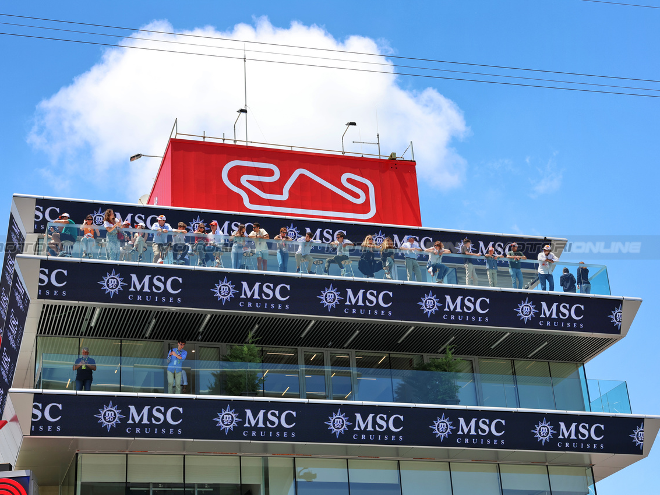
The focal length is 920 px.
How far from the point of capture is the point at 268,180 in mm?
36213

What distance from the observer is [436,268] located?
96.9ft

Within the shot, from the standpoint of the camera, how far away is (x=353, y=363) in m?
30.8

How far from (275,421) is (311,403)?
1.17 meters

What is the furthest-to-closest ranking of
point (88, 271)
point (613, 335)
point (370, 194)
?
point (370, 194)
point (613, 335)
point (88, 271)

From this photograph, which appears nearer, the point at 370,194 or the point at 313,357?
the point at 313,357

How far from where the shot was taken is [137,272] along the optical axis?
2667 cm

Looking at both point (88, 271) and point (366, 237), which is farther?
point (366, 237)

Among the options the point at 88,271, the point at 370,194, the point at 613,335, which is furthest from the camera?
the point at 370,194

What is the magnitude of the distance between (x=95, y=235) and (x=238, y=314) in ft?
16.0

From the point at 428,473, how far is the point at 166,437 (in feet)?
28.5

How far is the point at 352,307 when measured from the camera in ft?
93.6

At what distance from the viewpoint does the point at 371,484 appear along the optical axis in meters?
28.4

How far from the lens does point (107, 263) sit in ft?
86.8

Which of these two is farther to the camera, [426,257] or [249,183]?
[249,183]

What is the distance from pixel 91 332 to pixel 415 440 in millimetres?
10415

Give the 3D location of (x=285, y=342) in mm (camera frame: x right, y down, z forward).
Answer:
(-1444, 3086, 30073)

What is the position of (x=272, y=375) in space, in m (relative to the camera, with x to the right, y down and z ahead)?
(-1.68, 3.76, 27.10)

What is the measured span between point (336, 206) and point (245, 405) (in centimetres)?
1225

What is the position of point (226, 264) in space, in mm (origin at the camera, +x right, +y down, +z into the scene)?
(-3119, 517, 27715)

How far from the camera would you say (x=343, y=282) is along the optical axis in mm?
28449

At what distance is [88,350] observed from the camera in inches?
1101

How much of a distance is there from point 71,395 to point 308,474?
7.60 metres
